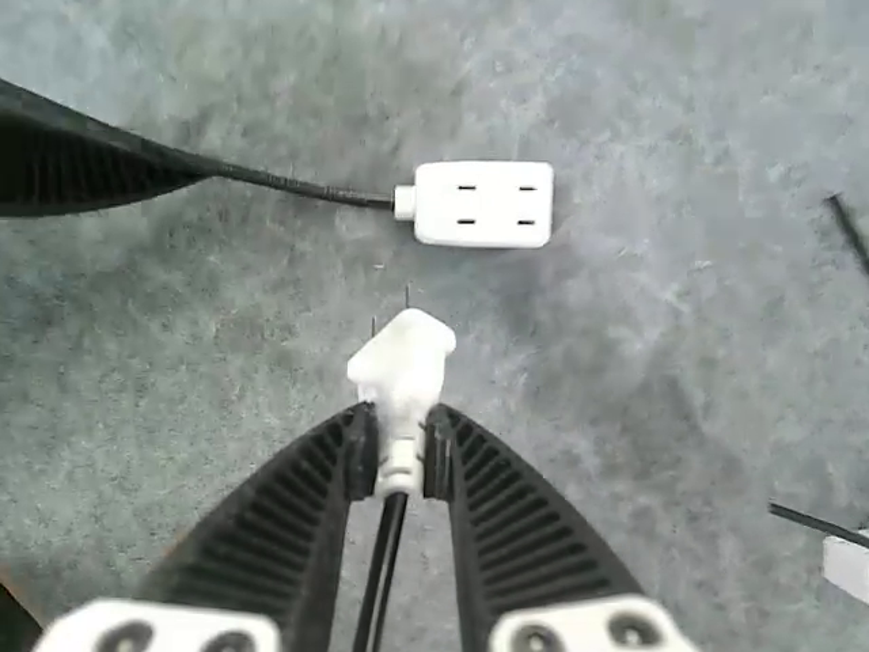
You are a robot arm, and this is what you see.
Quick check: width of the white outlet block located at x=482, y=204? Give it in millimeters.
About 31 mm.
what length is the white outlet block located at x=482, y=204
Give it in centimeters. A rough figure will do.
My estimate is 6 cm.
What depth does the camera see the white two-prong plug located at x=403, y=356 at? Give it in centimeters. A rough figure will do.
Approximately 13 cm.
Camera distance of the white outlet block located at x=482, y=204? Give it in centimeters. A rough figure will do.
Roughly 22 cm.
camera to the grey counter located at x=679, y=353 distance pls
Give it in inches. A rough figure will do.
It's about 10 in away.
